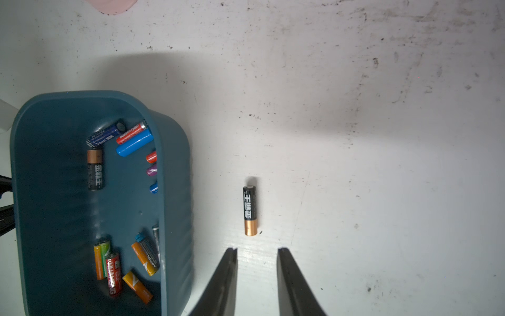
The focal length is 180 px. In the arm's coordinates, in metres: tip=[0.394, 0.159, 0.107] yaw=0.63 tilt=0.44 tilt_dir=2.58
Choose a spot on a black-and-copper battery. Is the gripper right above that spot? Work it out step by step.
Black-and-copper battery: at (250, 190)
Going straight down, the gripper lands at: (269, 202)
Error right in the image ≈ -0.019 m
Error up in the image ≈ 0.015 m
Image right, in the arm's axes = (cos(yaw), sin(yaw)) = (cos(0.63), sin(0.63)) = (0.808, 0.589)
Image up, in the arm's axes = (-sin(yaw), cos(yaw)) = (-0.589, 0.808)
Move = error right × image right + error up × image up = -0.019 × (0.808, 0.589) + 0.015 × (-0.589, 0.808) = (-0.024, 0.001) m
Target = tip + move = (0.394, 0.159) + (-0.024, 0.001) = (0.370, 0.160) m
Length of the move = √((-0.024)² + 0.001²) = 0.024 m
Lined up (within 0.02 m)? 0.024 ≥ 0.02, so no
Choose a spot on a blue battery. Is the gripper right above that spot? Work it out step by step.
Blue battery: at (106, 134)
Going straight down, the gripper lands at: (269, 202)
Error right in the image ≈ -0.190 m
Error up in the image ≈ 0.068 m
Image right, in the arm's axes = (cos(yaw), sin(yaw)) = (cos(0.63), sin(0.63)) = (0.808, 0.589)
Image up, in the arm's axes = (-sin(yaw), cos(yaw)) = (-0.589, 0.808)
Move = error right × image right + error up × image up = -0.190 × (0.808, 0.589) + 0.068 × (-0.589, 0.808) = (-0.194, -0.057) m
Target = tip + move = (0.394, 0.159) + (-0.194, -0.057) = (0.200, 0.102) m
Length of the move = √((-0.194)² + (-0.057)²) = 0.202 m
Lined up (within 0.02 m)? 0.202 ≥ 0.02, so no
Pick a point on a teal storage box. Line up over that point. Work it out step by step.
Teal storage box: at (65, 215)
Going straight down, the gripper lands at: (269, 202)
Error right in the image ≈ -0.233 m
Error up in the image ≈ -0.021 m
Image right, in the arm's axes = (cos(yaw), sin(yaw)) = (cos(0.63), sin(0.63)) = (0.808, 0.589)
Image up, in the arm's axes = (-sin(yaw), cos(yaw)) = (-0.589, 0.808)
Move = error right × image right + error up × image up = -0.233 × (0.808, 0.589) + (-0.021) × (-0.589, 0.808) = (-0.176, -0.154) m
Target = tip + move = (0.394, 0.159) + (-0.176, -0.154) = (0.218, 0.005) m
Length of the move = √((-0.176)² + (-0.154)²) = 0.234 m
Lined up before the move (within 0.02 m)? 0.234 ≥ 0.02, so no
